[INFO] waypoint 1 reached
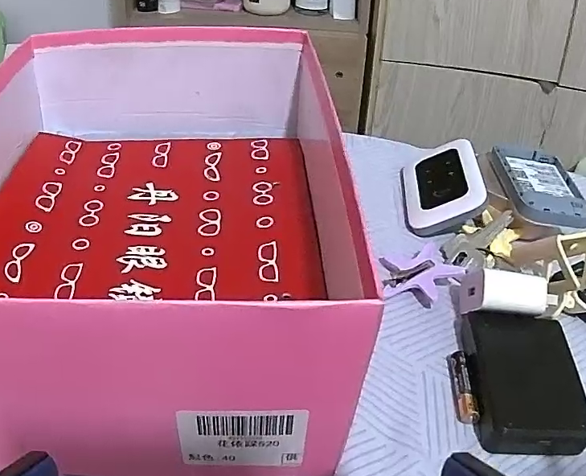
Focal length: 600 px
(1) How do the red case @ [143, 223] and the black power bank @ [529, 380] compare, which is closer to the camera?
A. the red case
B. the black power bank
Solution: B
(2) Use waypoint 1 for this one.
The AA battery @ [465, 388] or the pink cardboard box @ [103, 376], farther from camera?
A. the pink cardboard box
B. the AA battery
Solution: B
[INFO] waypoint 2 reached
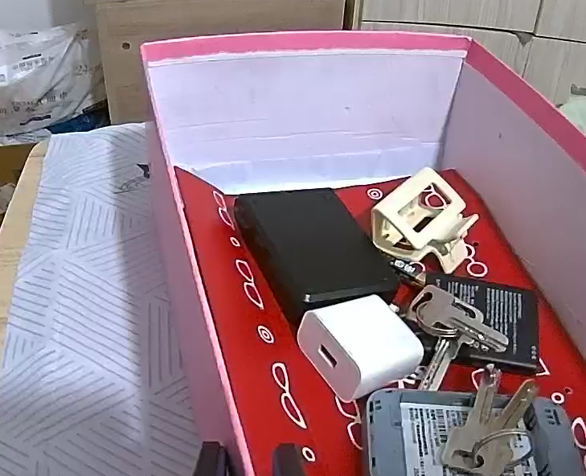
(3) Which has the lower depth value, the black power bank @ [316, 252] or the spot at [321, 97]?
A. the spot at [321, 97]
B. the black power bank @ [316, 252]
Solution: B
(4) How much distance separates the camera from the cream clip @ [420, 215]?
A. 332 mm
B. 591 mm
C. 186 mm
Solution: A
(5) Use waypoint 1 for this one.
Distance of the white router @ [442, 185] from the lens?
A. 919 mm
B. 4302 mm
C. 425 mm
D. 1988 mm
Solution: C
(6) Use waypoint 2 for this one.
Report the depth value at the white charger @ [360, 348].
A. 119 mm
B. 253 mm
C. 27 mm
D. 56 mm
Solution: B
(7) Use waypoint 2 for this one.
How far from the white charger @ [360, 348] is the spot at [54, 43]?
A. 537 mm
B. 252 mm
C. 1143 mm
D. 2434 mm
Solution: C
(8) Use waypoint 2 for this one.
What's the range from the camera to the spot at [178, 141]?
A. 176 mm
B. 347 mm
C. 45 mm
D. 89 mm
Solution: B
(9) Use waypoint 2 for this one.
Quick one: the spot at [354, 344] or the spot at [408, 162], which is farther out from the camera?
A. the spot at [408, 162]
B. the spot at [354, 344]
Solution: A
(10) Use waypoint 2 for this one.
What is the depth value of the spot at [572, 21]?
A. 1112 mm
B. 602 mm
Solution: A
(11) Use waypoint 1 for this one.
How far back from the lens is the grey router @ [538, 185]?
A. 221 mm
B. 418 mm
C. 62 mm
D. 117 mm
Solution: B
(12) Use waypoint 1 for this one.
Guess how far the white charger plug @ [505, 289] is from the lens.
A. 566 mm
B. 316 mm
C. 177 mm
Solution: B
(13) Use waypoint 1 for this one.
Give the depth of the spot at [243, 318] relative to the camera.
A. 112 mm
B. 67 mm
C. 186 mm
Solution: C
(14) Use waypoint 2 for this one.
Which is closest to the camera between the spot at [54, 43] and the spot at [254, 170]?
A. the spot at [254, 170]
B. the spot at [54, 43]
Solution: A
